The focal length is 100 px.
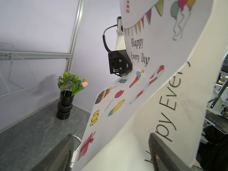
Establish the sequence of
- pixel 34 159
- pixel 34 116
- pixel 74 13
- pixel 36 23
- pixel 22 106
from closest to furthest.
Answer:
pixel 34 159, pixel 36 23, pixel 22 106, pixel 34 116, pixel 74 13

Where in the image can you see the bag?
[155, 74]

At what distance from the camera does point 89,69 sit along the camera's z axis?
808 mm

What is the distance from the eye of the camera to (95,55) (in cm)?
77.7

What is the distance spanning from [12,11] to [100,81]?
590 mm

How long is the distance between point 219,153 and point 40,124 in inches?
91.18

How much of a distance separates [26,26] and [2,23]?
9.0cm

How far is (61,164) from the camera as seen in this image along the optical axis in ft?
0.24

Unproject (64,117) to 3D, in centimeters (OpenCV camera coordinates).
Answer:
(-35.8, 21.4, 67.6)

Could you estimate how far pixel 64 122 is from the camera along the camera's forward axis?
0.66 meters

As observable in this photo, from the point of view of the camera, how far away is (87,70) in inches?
31.97

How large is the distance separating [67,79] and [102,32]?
1.387 ft

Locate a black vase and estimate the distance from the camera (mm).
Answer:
(65,106), 655 mm

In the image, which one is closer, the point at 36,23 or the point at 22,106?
the point at 36,23

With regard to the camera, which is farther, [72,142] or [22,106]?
[22,106]

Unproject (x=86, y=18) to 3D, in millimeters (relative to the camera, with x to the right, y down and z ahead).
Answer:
(-217, -488, 732)

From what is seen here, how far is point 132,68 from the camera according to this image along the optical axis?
0.728ft

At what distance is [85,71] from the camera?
0.82 metres

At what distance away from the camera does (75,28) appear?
0.74 m
